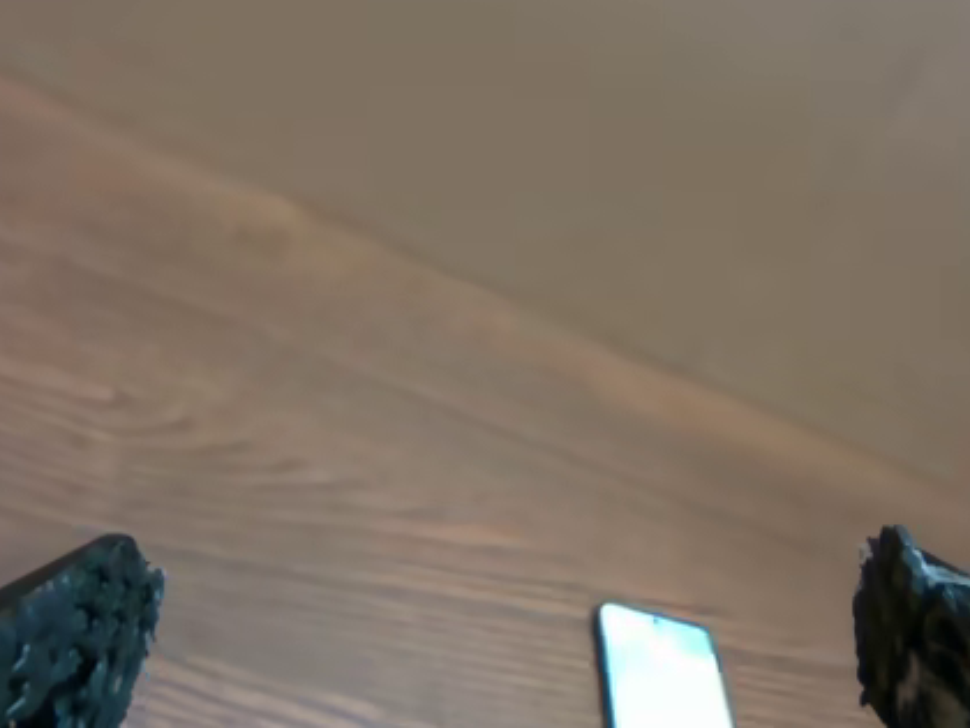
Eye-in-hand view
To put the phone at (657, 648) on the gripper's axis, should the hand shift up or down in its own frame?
Down
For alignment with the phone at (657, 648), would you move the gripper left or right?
Right
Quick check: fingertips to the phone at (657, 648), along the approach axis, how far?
21.8 cm
